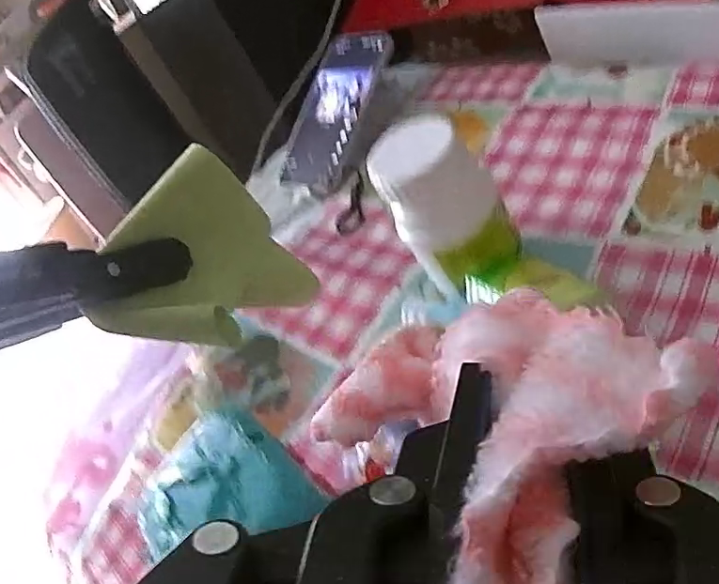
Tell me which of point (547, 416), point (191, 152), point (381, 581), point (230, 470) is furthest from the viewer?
point (191, 152)

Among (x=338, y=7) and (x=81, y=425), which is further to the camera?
(x=338, y=7)

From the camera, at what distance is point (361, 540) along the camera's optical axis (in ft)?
0.242

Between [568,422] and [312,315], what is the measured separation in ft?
1.040

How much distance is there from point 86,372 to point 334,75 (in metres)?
0.376

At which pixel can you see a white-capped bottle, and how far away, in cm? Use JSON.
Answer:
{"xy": [445, 206], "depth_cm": 28.0}

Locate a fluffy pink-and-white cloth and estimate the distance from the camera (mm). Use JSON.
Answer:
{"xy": [563, 375], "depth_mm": 98}

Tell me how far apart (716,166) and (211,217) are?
0.928 feet

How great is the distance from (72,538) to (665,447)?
0.421 m

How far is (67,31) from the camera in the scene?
615 mm

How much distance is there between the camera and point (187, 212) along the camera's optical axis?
25.2 centimetres

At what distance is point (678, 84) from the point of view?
0.346 metres

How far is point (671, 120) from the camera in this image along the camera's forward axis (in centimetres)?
32.9

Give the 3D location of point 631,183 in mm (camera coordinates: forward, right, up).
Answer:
(320, 164, 66)

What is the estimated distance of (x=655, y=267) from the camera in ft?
0.905

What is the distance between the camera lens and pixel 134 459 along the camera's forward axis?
1.327 ft

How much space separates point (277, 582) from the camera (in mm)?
76

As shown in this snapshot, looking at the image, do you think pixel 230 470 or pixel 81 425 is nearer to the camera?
pixel 230 470

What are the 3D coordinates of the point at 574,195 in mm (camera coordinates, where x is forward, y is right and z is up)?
(341, 134, 60)
